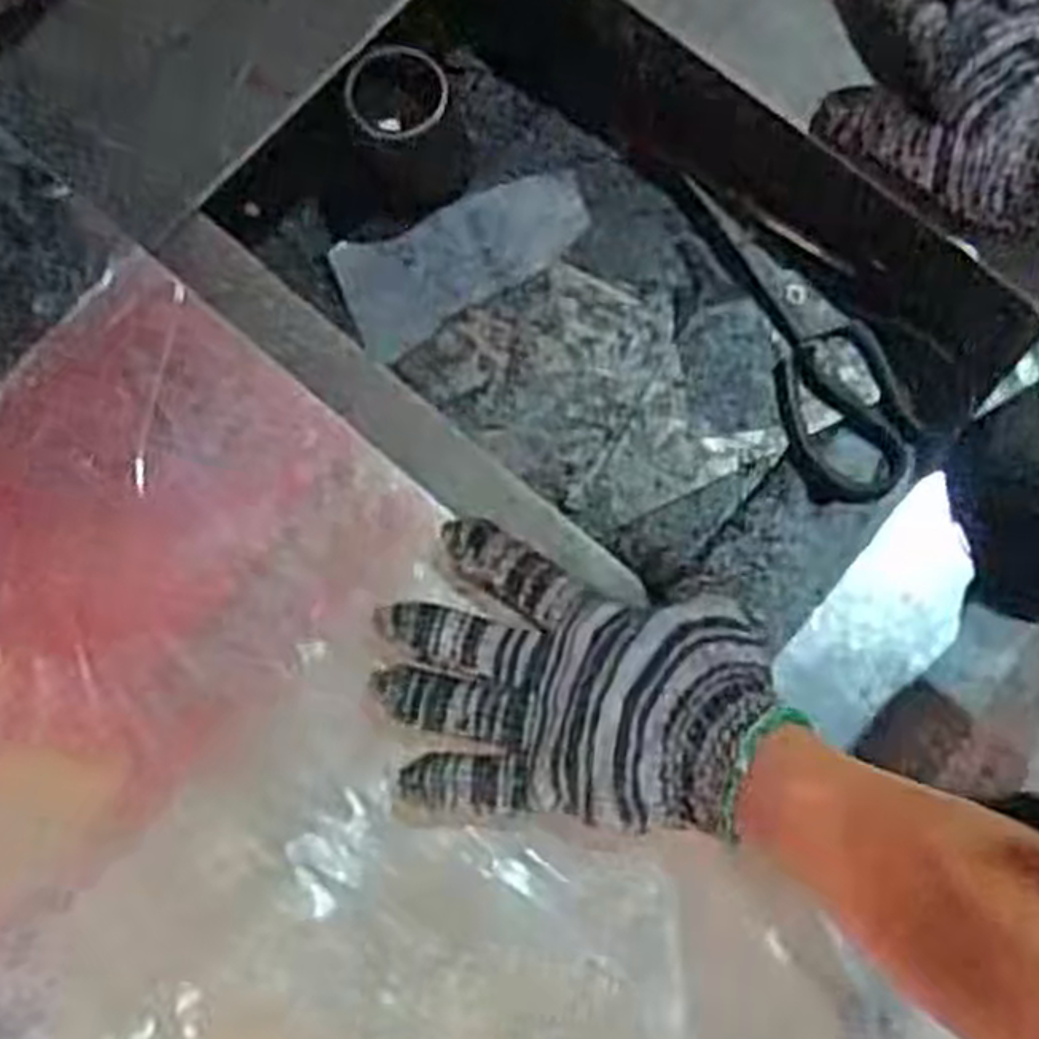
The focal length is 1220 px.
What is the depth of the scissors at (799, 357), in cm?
70.2
